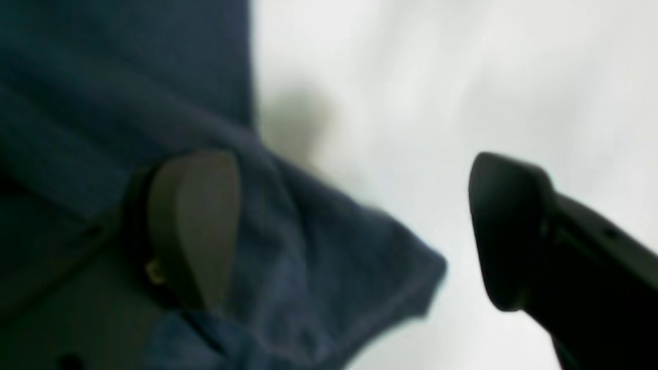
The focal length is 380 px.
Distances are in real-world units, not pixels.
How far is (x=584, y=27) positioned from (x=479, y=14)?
0.184ft

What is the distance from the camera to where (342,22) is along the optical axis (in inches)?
7.28

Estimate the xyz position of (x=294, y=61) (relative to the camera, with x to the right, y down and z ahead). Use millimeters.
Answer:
(-16, -59, 185)

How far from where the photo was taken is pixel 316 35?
18.5 centimetres

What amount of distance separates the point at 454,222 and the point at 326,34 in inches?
4.47

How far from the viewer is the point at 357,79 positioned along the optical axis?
18.7cm

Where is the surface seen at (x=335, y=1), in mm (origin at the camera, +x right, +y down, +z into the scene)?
(3, -88, 184)

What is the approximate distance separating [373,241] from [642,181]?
15.5 cm

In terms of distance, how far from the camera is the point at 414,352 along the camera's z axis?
0.197 metres

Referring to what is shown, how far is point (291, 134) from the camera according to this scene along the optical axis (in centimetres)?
18.7

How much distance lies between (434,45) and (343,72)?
1.87 inches

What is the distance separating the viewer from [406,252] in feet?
0.535

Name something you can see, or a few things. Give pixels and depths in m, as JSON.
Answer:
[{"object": "t-shirt", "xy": [322, 280], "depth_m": 0.158}]

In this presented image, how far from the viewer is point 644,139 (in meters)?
0.190

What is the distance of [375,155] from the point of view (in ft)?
0.623
